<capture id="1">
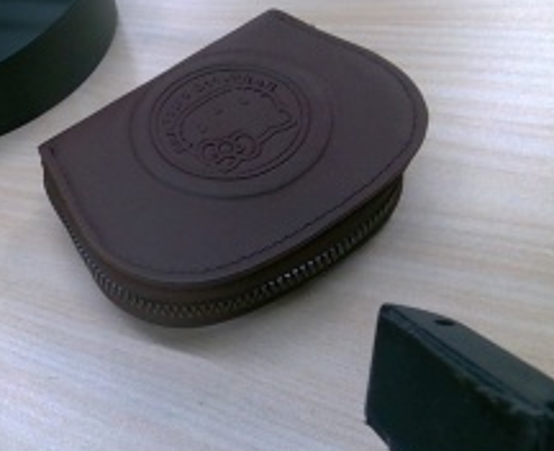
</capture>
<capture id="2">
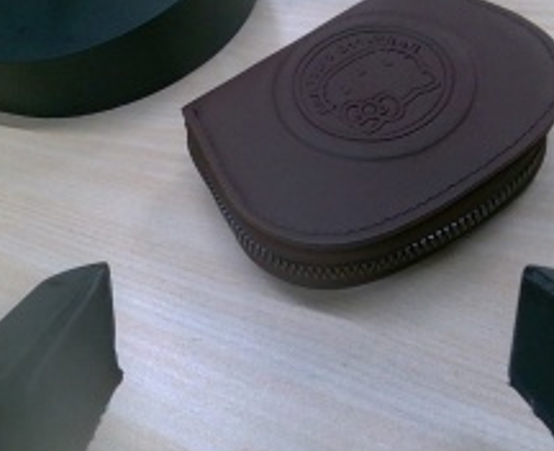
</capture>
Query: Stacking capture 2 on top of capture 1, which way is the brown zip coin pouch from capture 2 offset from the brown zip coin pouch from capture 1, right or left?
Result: right
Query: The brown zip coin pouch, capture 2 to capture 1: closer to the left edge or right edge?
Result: left edge
